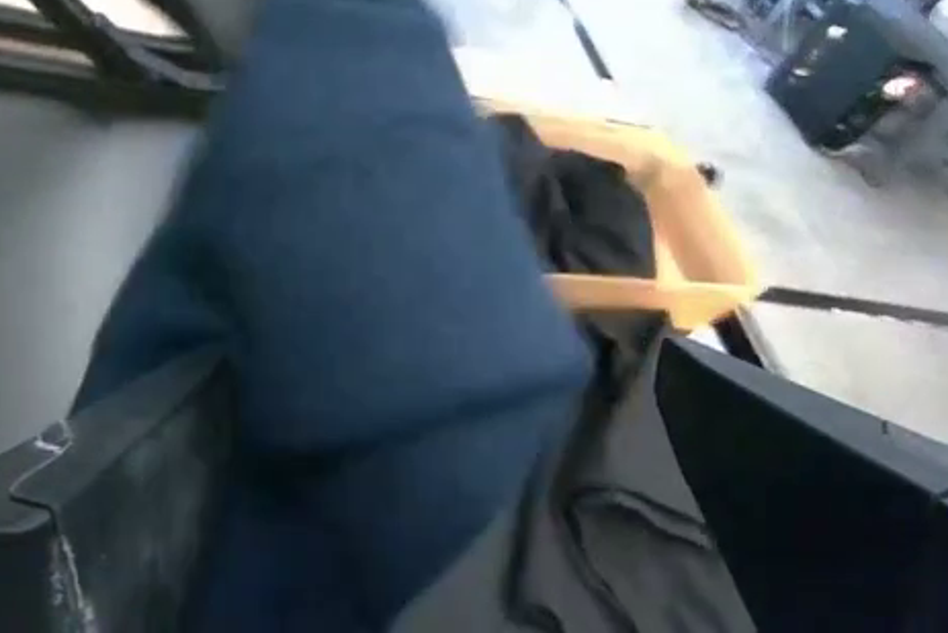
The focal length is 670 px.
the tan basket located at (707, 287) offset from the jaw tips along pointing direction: 36.1 cm
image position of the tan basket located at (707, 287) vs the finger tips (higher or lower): Higher
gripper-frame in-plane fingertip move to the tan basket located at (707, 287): Right: 21.6 cm, then down: 13.9 cm
